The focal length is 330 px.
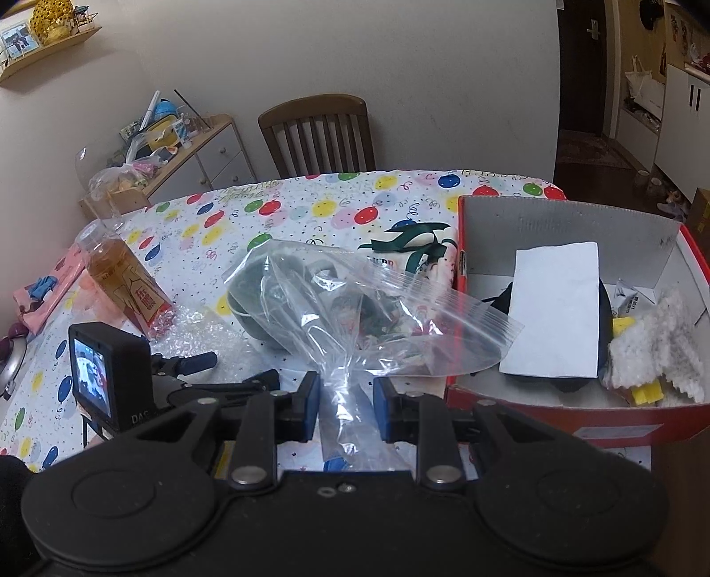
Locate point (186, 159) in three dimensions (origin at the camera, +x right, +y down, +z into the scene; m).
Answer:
(-0.540, -0.480, 0.936)

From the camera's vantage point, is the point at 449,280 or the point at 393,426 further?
the point at 449,280

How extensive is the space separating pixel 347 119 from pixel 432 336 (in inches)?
44.40

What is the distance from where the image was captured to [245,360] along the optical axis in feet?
1.160

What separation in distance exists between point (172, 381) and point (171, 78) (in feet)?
4.591

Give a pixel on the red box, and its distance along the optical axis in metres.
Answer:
(577, 422), 0.163 metres

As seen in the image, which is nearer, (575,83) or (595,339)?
(595,339)

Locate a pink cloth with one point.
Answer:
(62, 282)

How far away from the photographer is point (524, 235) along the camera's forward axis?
0.309m

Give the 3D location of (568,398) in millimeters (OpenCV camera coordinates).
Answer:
(202, 87, 245)

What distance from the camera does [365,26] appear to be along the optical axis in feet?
2.694

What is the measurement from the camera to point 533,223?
296 mm

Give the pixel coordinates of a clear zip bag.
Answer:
(355, 306)

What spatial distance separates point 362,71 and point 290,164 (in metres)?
0.501

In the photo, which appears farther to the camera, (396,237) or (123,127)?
(123,127)

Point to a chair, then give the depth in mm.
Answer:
(317, 133), 1162 mm

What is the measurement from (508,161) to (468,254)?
1033mm

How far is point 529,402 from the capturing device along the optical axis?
0.842ft

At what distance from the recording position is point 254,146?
125.6cm

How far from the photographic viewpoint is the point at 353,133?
1088mm

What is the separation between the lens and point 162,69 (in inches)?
38.29
